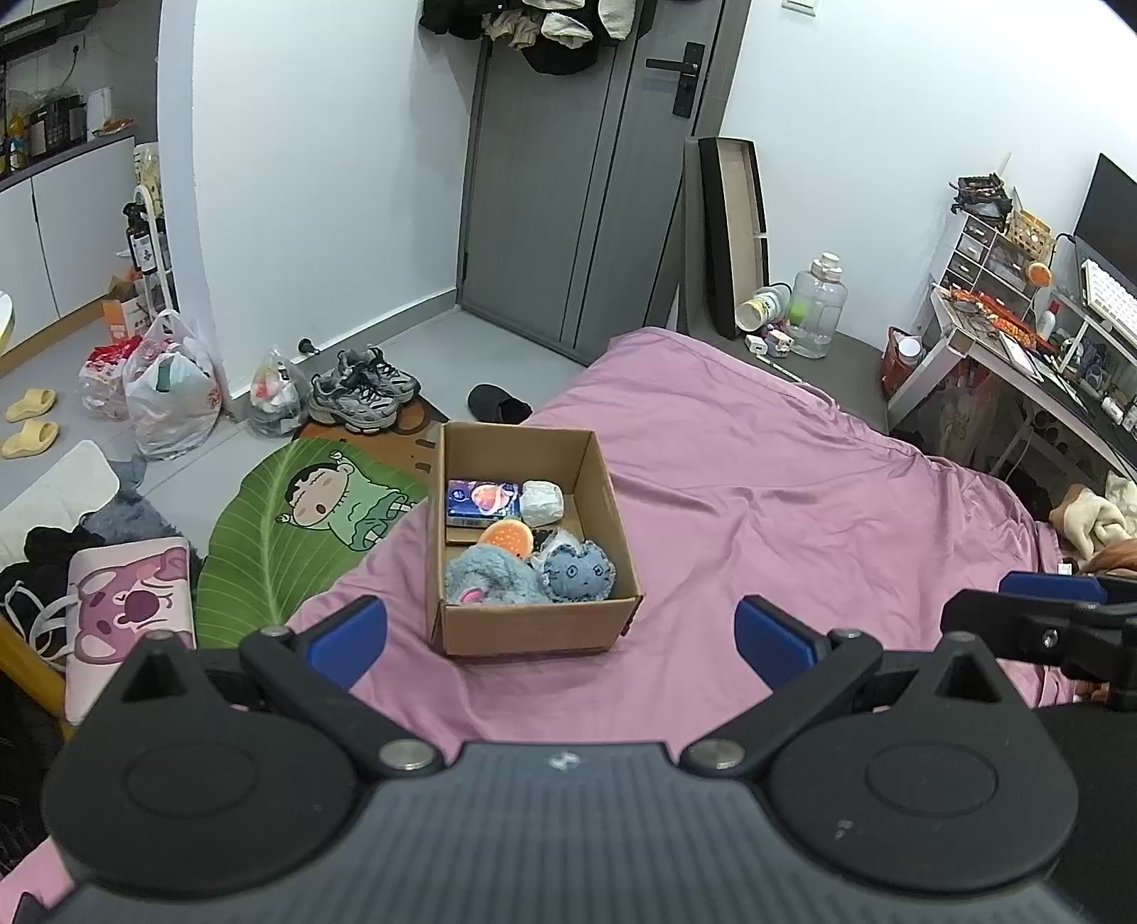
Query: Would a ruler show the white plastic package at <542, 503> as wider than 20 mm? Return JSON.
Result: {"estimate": true}
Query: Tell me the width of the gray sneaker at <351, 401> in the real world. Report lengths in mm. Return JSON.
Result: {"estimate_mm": 141}
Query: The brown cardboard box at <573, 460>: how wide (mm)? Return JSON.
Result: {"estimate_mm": 165}
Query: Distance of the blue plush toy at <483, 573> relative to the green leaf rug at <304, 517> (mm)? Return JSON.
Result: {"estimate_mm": 813}
